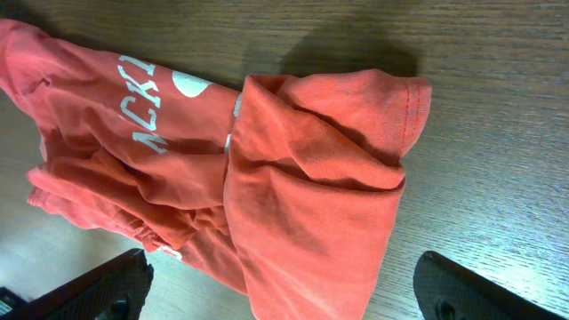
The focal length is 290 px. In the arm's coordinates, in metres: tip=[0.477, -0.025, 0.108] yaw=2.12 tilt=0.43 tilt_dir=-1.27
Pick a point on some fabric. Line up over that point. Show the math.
Fabric: at (247, 179)
Going straight down, the gripper lands at: (338, 182)
Gap right in the image ≈ -0.061 m
Gap up in the image ≈ -0.010 m
Image right, in the arm's axes = (cos(yaw), sin(yaw)) = (cos(2.12), sin(2.12)) = (-0.522, 0.853)
Image up, in the arm's axes = (-sin(yaw), cos(yaw)) = (-0.853, -0.522)
Move = gap right × image right + gap up × image up = -0.061 × (-0.522, 0.853) + (-0.010) × (-0.853, -0.522) = (0.040, -0.047) m
Target = tip + move = (0.477, -0.025) + (0.040, -0.047) = (0.517, -0.072) m
Distance to move = √(0.040² + (-0.047)²) = 0.062 m
Lined up to begin with (within 0.02 m)? 0.062 ≥ 0.02, so no
